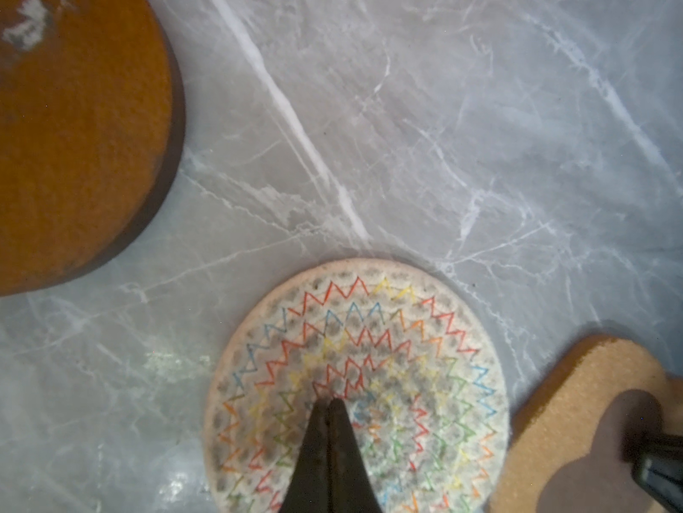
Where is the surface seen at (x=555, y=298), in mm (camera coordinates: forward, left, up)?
(120, -86, -16)

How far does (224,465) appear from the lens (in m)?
0.092

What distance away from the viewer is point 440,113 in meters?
0.110

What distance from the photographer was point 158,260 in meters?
0.094

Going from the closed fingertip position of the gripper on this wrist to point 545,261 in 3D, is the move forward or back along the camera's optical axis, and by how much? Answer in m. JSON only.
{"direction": "forward", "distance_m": 0.024}

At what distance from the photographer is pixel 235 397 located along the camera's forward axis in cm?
9.2

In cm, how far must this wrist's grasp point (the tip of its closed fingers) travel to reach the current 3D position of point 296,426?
1.1

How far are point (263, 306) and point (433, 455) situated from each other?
0.077 m

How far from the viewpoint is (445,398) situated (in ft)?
0.338

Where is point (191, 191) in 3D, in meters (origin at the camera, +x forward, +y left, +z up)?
(0.095, 0.051, 0.021)

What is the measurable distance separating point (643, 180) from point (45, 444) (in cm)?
24.0

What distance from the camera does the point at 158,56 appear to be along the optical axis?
0.084 m

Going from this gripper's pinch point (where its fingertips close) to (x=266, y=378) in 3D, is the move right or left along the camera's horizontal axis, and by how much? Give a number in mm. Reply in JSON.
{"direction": "left", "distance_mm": 20}

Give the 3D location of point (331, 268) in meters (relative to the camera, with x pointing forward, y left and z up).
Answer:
(0.099, 0.004, -0.004)

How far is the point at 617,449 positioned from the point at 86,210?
8.11 inches

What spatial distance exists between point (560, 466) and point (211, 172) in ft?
0.542

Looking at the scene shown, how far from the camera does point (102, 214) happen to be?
82 millimetres

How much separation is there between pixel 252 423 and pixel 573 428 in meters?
0.121

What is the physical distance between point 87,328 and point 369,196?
0.336 ft

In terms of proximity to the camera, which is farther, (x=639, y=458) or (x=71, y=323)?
(x=639, y=458)

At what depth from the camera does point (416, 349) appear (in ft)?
0.333

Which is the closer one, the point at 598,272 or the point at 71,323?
the point at 71,323

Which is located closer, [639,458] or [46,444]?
[46,444]

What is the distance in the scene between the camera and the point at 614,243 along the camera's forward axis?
12.4cm

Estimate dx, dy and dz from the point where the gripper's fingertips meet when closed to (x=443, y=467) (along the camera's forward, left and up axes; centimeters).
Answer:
(0.8, -4.0, -2.0)
